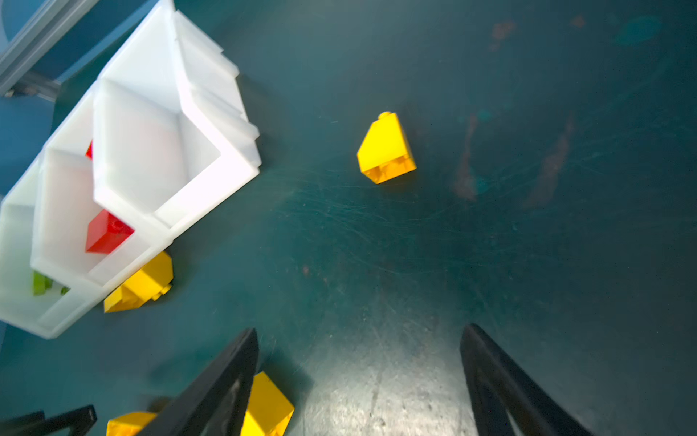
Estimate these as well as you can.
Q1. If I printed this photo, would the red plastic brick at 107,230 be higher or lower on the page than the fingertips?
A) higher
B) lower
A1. A

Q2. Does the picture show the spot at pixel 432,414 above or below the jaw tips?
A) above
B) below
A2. B

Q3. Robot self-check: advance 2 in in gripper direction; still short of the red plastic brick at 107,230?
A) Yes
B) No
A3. A

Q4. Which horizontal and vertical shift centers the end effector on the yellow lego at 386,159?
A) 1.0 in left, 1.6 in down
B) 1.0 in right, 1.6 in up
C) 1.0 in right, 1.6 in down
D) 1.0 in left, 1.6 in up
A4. B

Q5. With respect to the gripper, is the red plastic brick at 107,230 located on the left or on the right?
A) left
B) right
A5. A

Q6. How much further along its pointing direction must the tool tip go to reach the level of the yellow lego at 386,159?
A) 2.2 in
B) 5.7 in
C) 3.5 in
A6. C

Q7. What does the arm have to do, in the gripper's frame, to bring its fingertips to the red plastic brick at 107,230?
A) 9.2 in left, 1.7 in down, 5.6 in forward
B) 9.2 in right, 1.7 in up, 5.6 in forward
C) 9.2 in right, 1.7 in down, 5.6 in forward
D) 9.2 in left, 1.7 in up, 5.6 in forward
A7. A

